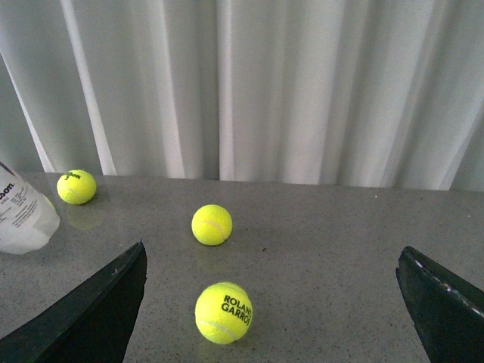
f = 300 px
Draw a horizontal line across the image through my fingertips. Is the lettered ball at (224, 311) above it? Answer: No.
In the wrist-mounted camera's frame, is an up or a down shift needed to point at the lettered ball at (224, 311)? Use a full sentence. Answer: In the wrist camera frame, the gripper points at the lettered ball at (224, 311) by going down.
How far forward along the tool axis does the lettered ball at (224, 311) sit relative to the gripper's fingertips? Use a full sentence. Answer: Along the tool axis, the lettered ball at (224, 311) sits beyond the tool tip by 13.3 centimeters.
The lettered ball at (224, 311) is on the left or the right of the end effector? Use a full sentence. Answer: From the hand's current position, the lettered ball at (224, 311) is to the left.
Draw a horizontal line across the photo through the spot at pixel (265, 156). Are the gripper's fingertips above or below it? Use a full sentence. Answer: The gripper's fingertips appear below the spot at pixel (265, 156) in the photo.
